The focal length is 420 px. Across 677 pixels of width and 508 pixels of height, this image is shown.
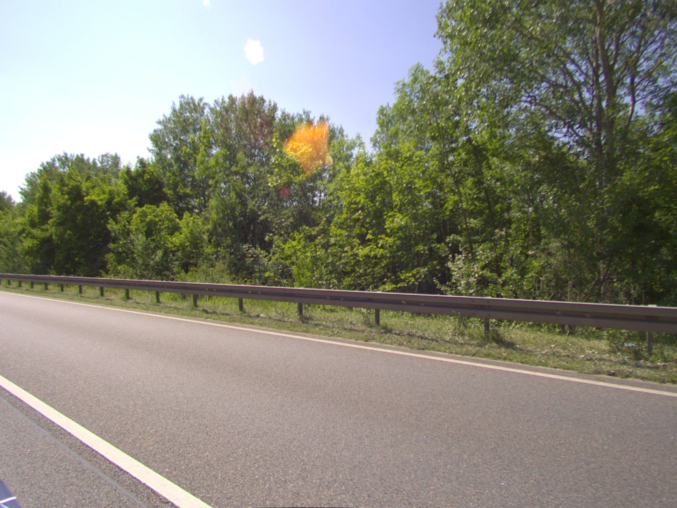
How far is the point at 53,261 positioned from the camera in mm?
25786

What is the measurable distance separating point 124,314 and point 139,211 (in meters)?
16.4

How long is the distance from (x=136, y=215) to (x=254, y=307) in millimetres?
16470

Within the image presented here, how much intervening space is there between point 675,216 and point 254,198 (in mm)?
20319

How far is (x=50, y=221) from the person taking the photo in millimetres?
23755

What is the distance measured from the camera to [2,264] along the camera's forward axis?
30447 millimetres

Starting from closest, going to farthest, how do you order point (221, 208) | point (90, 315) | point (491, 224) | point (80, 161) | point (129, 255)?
1. point (90, 315)
2. point (491, 224)
3. point (221, 208)
4. point (129, 255)
5. point (80, 161)

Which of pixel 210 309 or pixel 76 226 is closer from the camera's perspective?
pixel 210 309

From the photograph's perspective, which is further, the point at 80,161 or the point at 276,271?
the point at 80,161

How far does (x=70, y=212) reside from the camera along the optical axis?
79.2 ft

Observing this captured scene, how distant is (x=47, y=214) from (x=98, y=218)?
18.7 feet

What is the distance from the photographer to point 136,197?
2512 centimetres

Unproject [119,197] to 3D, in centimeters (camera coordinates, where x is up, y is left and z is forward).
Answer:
(343, 1362, 2536)

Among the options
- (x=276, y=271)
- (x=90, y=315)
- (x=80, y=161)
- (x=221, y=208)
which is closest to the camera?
(x=90, y=315)

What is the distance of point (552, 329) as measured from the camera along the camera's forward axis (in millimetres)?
7779

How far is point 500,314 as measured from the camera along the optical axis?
628 cm

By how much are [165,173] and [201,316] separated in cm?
2402

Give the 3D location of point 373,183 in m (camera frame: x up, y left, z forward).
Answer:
(2.54, -1.27, 15.72)

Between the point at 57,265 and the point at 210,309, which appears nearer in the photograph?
the point at 210,309

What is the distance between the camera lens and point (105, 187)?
2601 cm

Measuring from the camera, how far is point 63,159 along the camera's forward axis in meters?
45.2

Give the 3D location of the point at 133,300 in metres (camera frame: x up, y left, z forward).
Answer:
(-1.50, 6.77, 13.44)

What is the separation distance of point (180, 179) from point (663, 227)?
26.7 m
